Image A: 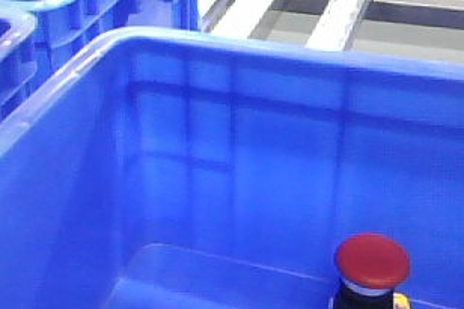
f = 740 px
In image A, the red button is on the right.
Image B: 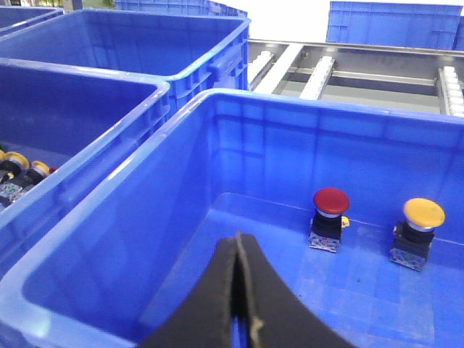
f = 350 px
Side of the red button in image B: right.
